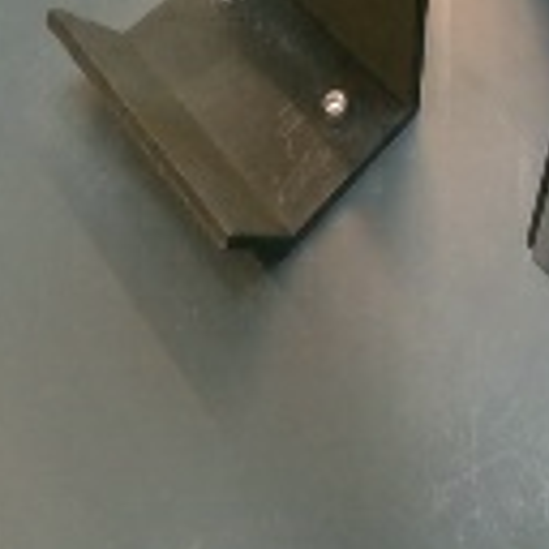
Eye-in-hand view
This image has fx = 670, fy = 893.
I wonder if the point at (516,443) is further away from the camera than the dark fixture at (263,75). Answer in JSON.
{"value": false}
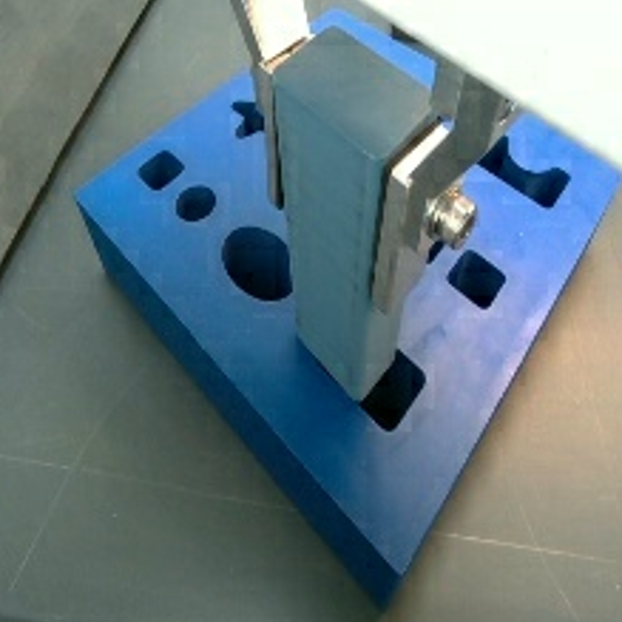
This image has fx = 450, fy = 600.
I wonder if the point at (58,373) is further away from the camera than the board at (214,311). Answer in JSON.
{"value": true}
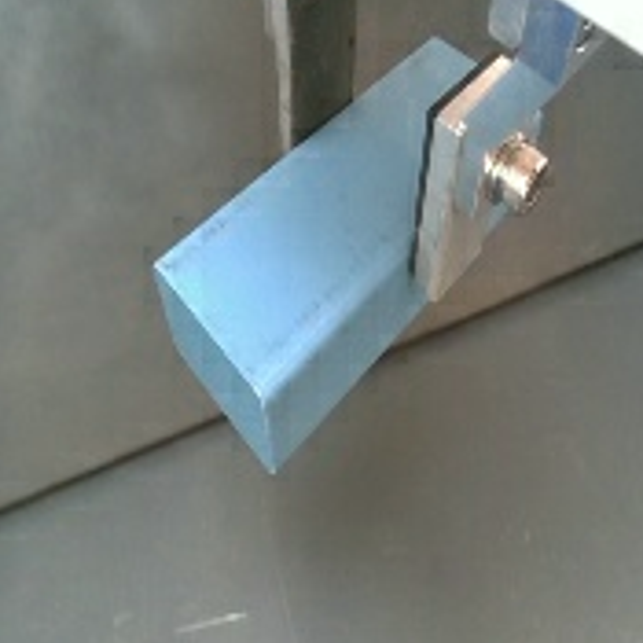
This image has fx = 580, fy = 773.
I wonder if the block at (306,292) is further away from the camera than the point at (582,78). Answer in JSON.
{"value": false}
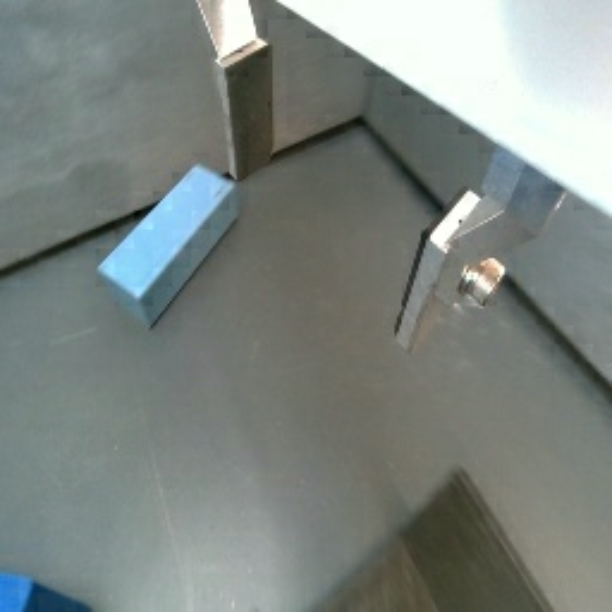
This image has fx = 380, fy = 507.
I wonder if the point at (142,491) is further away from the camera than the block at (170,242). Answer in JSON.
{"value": false}
